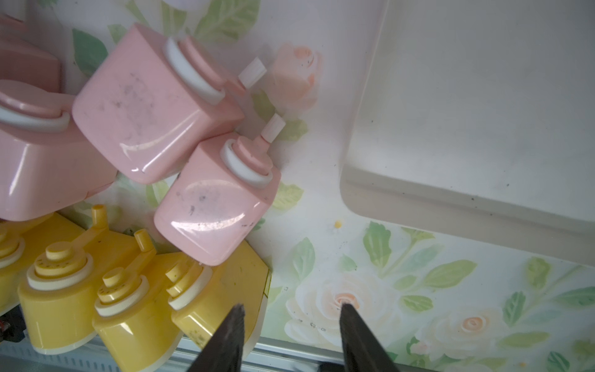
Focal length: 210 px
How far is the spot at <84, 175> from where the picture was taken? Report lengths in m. 0.16 m.
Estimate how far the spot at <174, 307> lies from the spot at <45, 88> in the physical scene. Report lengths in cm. About 19 cm.
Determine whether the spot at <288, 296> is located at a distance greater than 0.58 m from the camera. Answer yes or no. no
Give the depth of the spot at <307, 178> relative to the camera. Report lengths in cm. I'd estimate 19 cm.
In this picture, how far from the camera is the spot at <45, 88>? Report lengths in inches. The camera is 7 in from the spot at <45, 88>.
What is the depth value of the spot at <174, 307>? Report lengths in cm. Close to 15 cm.
